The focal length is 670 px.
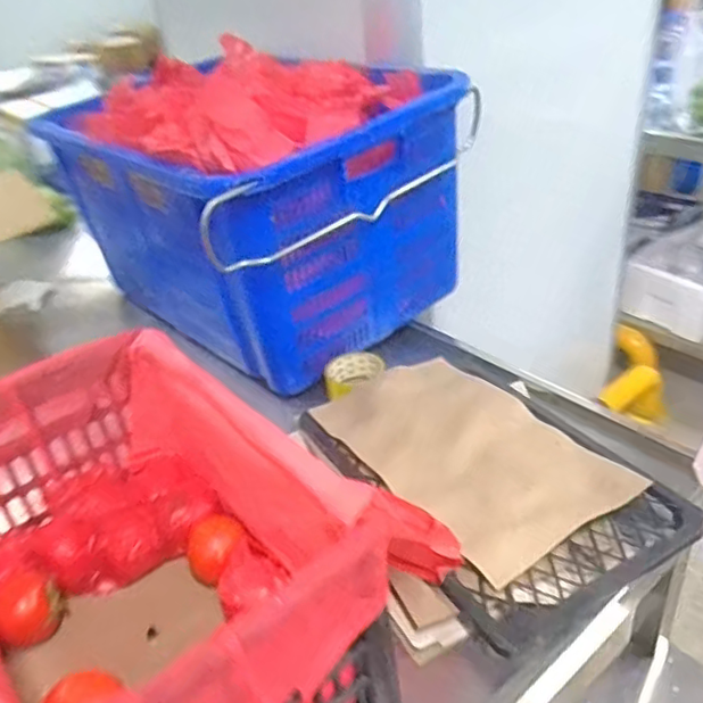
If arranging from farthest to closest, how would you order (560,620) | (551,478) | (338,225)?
(338,225) > (551,478) > (560,620)

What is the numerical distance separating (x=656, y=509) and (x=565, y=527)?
105 millimetres

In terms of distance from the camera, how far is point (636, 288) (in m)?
2.17

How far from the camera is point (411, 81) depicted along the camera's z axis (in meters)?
0.99

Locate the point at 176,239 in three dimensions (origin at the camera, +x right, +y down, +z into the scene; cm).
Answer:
(-26.1, -16.8, 100.6)

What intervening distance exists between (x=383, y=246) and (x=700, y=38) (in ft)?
4.87

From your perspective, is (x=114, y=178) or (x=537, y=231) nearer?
(x=114, y=178)

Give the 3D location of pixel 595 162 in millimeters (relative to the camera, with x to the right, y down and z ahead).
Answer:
(653, -507, 1799)

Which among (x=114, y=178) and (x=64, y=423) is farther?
(x=114, y=178)

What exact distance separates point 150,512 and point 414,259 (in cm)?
54.6

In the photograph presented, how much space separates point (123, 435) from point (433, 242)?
0.56 m

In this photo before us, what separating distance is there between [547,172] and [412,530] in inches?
57.22

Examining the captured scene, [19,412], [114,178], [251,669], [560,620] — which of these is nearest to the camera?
[251,669]

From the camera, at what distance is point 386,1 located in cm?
109.5

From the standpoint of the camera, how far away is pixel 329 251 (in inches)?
36.16

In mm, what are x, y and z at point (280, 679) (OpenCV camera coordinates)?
(-48, 221, 453)

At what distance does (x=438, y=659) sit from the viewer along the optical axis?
2.085 ft

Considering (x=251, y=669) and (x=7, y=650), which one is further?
(x=7, y=650)

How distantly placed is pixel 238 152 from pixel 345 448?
0.38 meters

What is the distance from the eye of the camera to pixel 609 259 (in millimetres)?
1944

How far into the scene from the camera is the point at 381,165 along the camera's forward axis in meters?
0.91

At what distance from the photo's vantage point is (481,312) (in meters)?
2.01

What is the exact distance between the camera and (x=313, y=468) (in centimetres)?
52.3
